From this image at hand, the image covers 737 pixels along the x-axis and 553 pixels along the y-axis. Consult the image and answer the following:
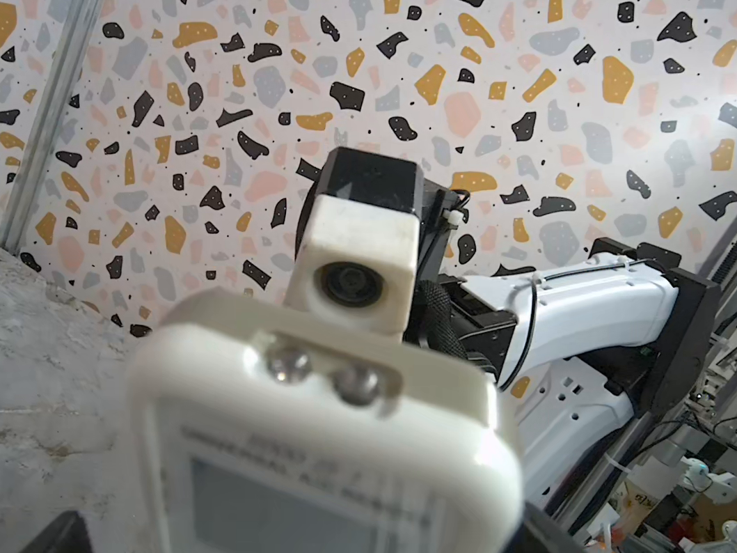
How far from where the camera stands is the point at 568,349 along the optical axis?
0.378 metres

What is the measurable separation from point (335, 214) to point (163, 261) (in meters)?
0.732

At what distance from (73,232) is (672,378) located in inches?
33.98

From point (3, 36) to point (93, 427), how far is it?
0.542 metres

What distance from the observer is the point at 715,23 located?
718mm

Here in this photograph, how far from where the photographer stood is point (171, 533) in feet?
0.227

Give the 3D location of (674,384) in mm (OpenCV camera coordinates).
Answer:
(252, 85, 446)

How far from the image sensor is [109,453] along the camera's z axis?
0.490 meters

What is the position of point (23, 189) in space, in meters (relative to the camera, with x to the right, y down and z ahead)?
(-0.607, -0.143, 0.732)

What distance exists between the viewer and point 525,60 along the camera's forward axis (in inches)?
29.03

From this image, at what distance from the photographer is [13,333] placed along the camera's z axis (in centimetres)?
55.9

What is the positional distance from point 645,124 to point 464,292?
1.817 feet

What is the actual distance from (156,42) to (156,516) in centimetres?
83.1

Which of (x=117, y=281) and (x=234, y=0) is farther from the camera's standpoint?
(x=117, y=281)

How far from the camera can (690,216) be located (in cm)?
75.4

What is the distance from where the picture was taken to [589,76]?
738 millimetres

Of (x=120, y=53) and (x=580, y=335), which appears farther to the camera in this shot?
(x=120, y=53)

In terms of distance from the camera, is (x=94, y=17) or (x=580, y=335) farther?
(x=94, y=17)

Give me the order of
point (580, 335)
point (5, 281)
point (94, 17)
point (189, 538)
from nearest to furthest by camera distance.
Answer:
point (189, 538), point (580, 335), point (5, 281), point (94, 17)

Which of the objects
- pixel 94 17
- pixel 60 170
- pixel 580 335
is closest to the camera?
pixel 580 335

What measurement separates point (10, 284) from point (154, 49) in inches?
16.60

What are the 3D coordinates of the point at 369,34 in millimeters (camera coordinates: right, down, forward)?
(-5, -351, 733)

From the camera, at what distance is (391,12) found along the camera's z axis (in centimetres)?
73.0
